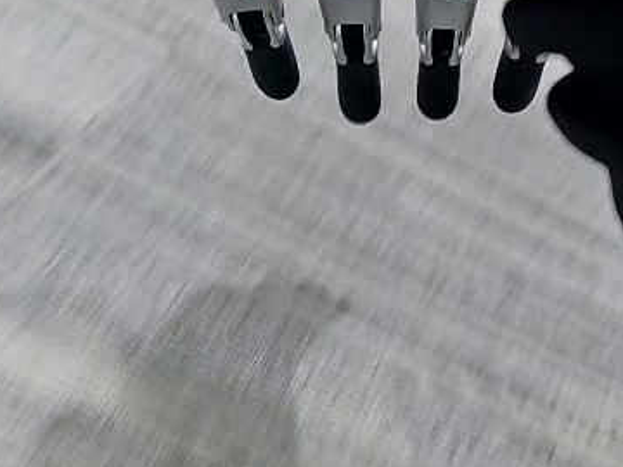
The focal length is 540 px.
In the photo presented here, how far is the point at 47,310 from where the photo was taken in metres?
0.294

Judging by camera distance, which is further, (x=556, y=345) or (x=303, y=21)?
(x=303, y=21)

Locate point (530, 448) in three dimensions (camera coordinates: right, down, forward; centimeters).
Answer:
(12.8, 12.7, 30.8)

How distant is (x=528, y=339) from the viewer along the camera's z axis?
1.135 feet

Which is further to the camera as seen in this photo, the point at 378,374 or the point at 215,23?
the point at 215,23

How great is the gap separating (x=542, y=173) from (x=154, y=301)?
0.311 metres

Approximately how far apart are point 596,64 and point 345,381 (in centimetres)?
26.9

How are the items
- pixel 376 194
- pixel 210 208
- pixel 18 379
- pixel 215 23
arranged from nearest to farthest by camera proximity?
pixel 18 379
pixel 210 208
pixel 376 194
pixel 215 23

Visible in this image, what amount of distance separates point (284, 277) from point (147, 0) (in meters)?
0.242

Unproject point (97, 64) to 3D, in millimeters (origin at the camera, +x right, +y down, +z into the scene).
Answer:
(-139, -112, 380)

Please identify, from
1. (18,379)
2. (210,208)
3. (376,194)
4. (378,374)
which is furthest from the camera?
(376,194)

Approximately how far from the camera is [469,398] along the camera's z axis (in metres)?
0.316

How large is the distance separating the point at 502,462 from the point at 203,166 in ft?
0.830

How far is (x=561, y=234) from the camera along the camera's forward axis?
1.313 ft

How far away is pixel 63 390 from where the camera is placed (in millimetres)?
277

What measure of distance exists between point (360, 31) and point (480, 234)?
0.251 meters

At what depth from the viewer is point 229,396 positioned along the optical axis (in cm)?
28.9

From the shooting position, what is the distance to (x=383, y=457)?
289mm

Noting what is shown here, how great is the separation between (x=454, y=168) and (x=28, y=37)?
304mm

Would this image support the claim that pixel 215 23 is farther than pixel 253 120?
Yes

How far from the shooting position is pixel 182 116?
1.225 ft

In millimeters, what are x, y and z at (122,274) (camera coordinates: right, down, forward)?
(-100, 21, 310)

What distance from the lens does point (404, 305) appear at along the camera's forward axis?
0.339m
